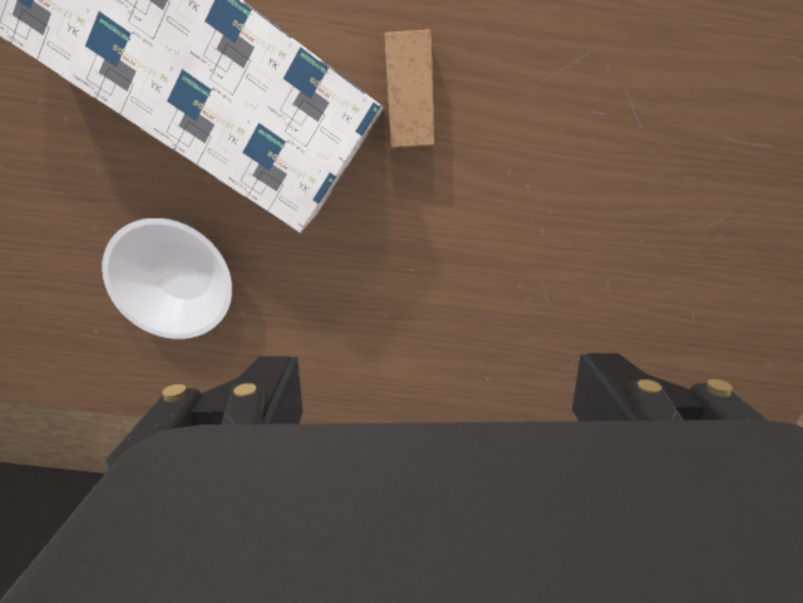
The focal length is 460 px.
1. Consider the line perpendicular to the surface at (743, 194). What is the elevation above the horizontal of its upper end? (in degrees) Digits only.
90
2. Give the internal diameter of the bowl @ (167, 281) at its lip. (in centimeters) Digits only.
9.5
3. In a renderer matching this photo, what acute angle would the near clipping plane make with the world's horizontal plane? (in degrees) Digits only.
22
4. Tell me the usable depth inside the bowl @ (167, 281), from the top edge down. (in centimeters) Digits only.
2.6
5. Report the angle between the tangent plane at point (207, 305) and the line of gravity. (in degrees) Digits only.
41
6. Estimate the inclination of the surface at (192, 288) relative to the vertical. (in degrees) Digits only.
90
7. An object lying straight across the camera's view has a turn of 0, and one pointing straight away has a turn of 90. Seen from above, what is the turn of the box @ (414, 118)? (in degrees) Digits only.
87
